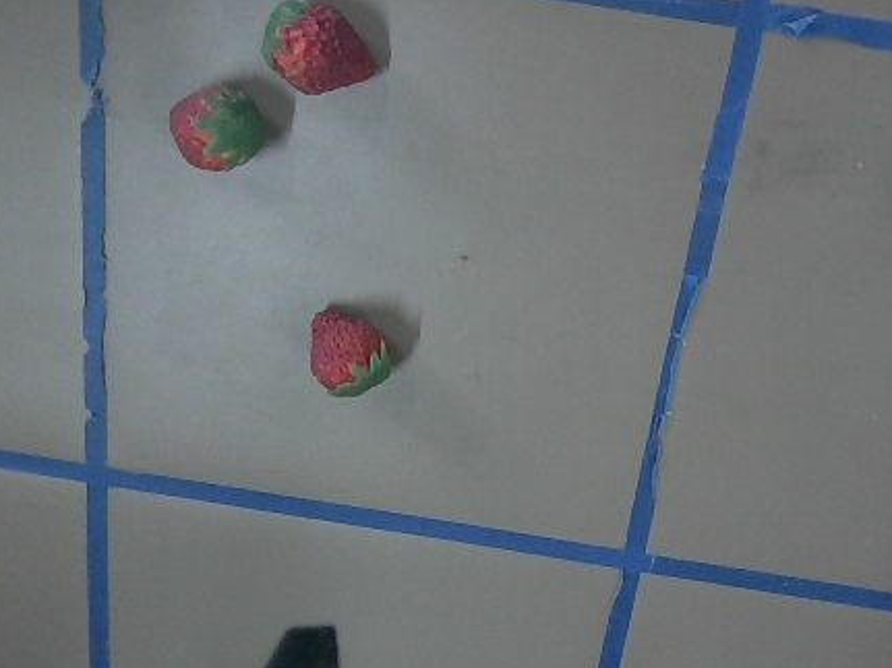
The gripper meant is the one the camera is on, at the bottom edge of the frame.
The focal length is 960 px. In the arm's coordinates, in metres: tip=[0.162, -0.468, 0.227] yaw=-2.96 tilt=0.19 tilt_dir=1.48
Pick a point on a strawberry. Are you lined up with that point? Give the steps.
Strawberry: pixel (313, 46)
Where the gripper would land: (617, 276)
Gap right in the picture ~ -0.105 m
Gap up in the picture ~ 0.093 m
Picture right, in the arm's axes = (cos(yaw), sin(yaw)) = (cos(-2.96), sin(-2.96)) = (-0.984, -0.181)
Picture up, in the arm's axes = (-sin(yaw), cos(yaw)) = (0.181, -0.984)
Move = gap right * picture right + gap up * picture up = -0.105 * (-0.984, -0.181) + 0.093 * (0.181, -0.984) = (0.120, -0.073) m
Target = tip + move = (0.162, -0.468) + (0.120, -0.073) = (0.282, -0.541) m
Length of the move = sqrt(0.120**2 + (-0.073)**2) = 0.140 m
Lined up (within 0.02 m)? 0.140 >= 0.02, so no
